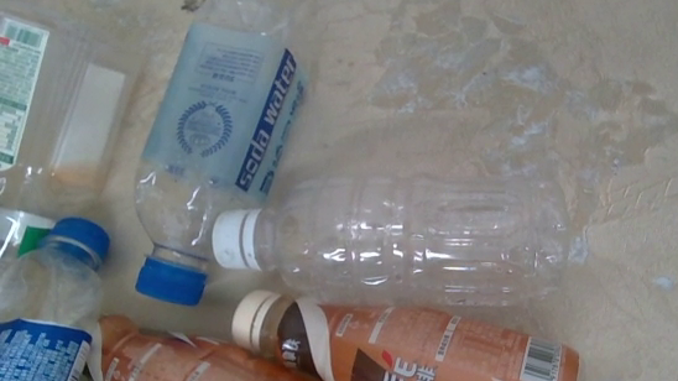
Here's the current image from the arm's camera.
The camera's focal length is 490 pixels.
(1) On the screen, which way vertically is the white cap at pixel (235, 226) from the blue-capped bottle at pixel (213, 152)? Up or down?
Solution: Down
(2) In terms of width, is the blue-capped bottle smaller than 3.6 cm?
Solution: No
